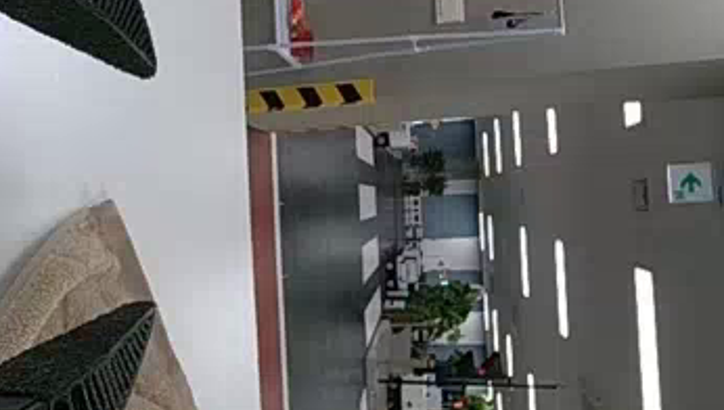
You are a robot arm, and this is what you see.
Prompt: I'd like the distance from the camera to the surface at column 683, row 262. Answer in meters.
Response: 3.19

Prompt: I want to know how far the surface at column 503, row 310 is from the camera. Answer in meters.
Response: 8.62

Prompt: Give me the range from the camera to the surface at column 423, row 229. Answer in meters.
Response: 8.89

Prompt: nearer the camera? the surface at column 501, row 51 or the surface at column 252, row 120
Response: surface at column 501, row 51

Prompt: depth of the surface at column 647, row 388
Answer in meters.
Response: 3.70

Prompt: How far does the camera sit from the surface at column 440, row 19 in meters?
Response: 2.00

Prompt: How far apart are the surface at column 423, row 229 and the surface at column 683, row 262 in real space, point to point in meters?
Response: 5.79

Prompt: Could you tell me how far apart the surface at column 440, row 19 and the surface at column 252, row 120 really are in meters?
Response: 1.13

